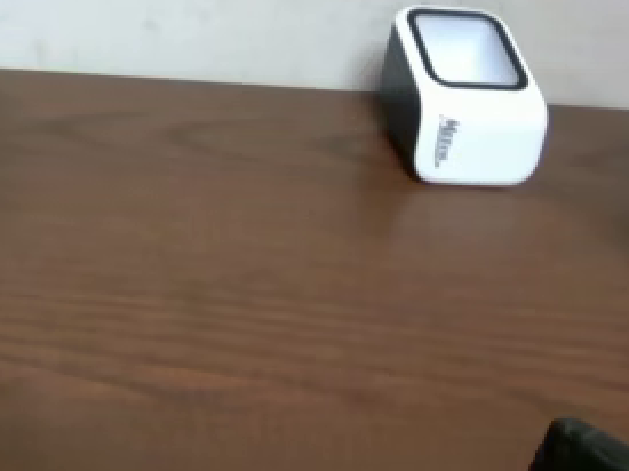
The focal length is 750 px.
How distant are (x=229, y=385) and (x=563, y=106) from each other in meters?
0.468

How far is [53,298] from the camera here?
0.359 meters

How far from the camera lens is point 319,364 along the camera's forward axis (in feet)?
1.181

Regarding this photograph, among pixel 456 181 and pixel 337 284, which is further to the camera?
pixel 456 181

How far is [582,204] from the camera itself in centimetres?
53.8

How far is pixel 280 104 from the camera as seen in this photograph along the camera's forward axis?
23.51 inches

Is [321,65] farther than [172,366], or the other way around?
[321,65]

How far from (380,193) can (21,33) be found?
312 mm

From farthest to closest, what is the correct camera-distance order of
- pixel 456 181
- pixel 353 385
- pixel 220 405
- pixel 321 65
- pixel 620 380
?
pixel 321 65 > pixel 456 181 > pixel 620 380 > pixel 353 385 > pixel 220 405

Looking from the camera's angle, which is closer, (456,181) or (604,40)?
(456,181)

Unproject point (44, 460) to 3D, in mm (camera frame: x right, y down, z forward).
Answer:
(-106, 89, 282)

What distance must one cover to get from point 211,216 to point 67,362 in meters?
0.147

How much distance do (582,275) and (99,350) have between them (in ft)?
0.930

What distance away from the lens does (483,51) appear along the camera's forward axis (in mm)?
538

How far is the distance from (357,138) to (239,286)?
0.211 m

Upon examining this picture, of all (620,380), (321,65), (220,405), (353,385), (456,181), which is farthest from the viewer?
(321,65)

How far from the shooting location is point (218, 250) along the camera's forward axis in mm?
419

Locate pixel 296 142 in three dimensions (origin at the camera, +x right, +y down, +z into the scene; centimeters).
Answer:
(-1.5, -6.8, 54.7)

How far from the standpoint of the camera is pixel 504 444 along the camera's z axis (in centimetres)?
34.3

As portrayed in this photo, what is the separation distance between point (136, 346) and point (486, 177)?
285mm

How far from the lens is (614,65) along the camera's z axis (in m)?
0.674

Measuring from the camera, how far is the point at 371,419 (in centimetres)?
33.8

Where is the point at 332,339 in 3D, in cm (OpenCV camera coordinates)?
(0.7, 5.1, 37.6)
